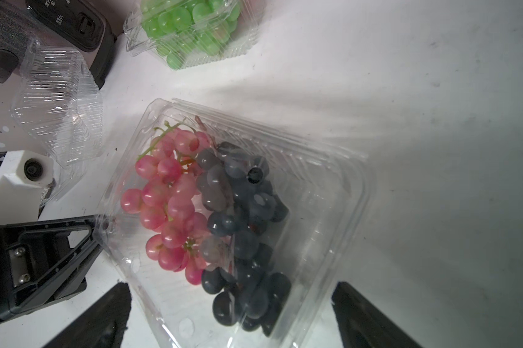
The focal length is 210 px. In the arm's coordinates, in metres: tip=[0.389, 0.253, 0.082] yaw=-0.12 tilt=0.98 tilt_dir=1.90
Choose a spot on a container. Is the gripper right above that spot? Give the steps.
Container: at (191, 35)
Spot straight below the gripper: (284, 283)
Offset right in the picture ≈ -0.057 m
Offset up in the picture ≈ 0.214 m
Picture right, in the arm's axes = (cos(yaw), sin(yaw)) = (cos(-0.12), sin(-0.12)) = (0.993, -0.120)
Picture up, in the arm's axes = (-sin(yaw), cos(yaw)) = (0.120, 0.993)
Move = offset right · picture right + offset up · picture up = -0.057 · (0.993, -0.120) + 0.214 · (0.120, 0.993) = (-0.031, 0.219) m
Goal = tip + move = (0.389, 0.253) + (-0.031, 0.219) = (0.358, 0.472) m
Distance to move = √((-0.031)² + 0.219²) = 0.221 m
Lined up (within 0.02 m)? 0.221 ≥ 0.02, so no
